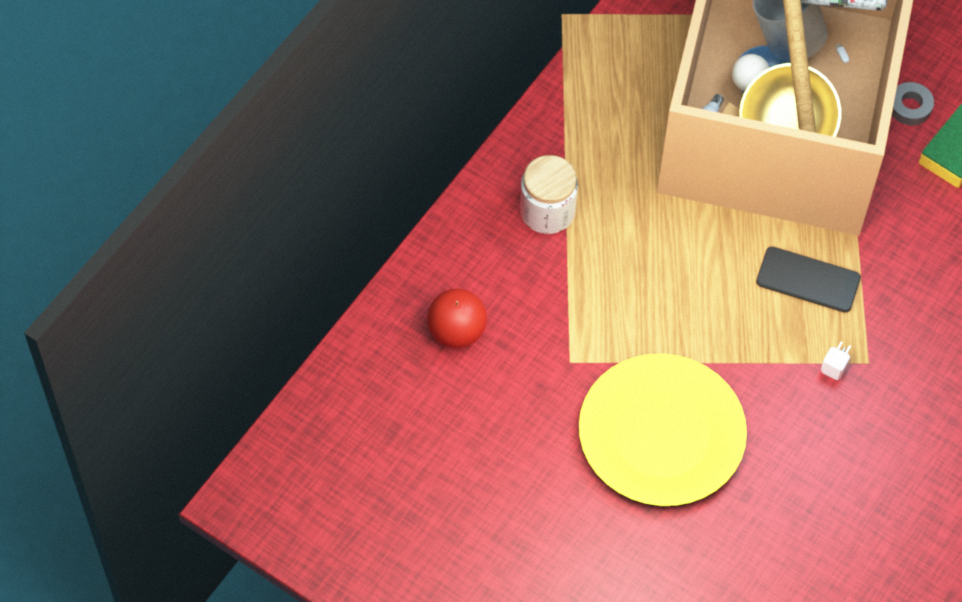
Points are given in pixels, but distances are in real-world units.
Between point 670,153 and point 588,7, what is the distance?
91.3 centimetres

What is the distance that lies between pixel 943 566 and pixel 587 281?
64.2 cm

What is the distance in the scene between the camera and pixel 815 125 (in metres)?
3.455

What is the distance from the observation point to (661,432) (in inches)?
129.88

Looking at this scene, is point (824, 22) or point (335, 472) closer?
point (335, 472)

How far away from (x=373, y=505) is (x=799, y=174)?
0.759m

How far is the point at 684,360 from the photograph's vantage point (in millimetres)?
3333

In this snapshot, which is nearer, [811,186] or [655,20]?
[811,186]

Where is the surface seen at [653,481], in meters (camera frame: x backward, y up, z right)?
(-3.260, -0.247, 0.236)

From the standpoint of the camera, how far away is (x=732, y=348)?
336.6 centimetres

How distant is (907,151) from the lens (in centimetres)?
352.7

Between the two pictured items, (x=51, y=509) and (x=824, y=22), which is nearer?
(x=824, y=22)

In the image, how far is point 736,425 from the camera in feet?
10.793

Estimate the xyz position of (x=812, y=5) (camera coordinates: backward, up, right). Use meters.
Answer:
(-3.481, 0.432, 0.485)

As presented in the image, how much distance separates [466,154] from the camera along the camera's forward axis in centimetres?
408.3

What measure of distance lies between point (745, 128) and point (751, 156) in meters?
0.068

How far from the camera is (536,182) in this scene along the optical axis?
337.9cm

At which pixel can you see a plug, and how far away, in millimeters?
(842, 53), 3595 millimeters
